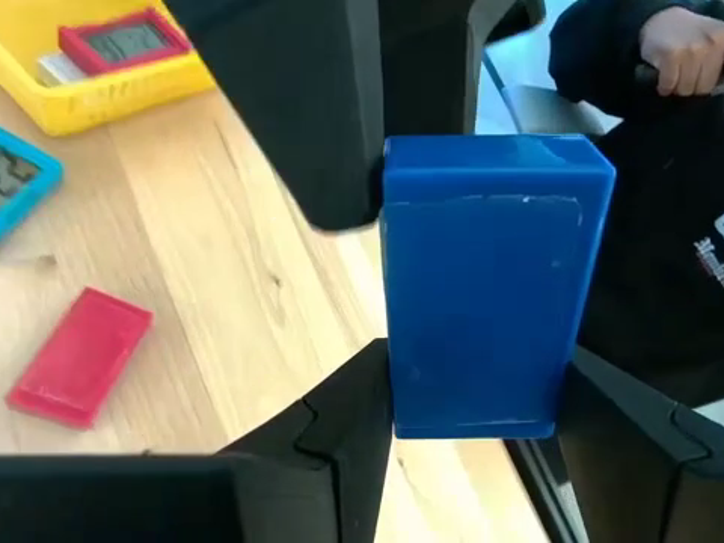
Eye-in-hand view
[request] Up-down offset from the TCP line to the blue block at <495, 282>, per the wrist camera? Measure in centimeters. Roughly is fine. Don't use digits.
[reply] Three centimetres up
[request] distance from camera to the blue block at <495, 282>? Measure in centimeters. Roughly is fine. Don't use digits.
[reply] Eight centimetres
